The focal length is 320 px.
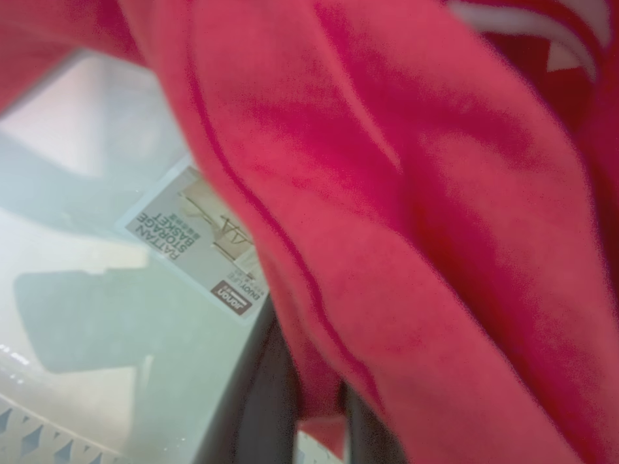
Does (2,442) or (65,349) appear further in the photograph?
(65,349)

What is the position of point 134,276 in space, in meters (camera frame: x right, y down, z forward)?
(-0.073, 0.018, 0.134)

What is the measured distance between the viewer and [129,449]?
0.14 m

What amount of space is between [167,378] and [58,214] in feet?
0.28

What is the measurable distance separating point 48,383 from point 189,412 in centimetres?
6.1

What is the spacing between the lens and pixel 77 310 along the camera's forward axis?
0.13 metres

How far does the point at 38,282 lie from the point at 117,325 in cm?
3.5

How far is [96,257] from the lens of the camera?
4.99 inches

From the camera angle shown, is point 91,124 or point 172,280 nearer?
point 91,124

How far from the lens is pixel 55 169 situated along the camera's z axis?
11.0 centimetres

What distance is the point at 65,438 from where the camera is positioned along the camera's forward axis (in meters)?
0.12

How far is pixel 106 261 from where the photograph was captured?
12.9 cm

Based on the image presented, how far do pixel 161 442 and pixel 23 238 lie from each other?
0.11 m

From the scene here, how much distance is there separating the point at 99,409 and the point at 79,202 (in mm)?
88

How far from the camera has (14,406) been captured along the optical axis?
0.11 meters

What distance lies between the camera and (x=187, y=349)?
151 millimetres

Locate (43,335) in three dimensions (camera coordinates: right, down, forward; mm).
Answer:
(-106, 41, 125)

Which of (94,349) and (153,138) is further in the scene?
(94,349)

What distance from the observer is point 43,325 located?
125 millimetres

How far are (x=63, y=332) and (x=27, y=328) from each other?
1.2cm

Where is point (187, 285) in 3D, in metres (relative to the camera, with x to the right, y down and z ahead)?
(-0.053, 0.023, 0.140)
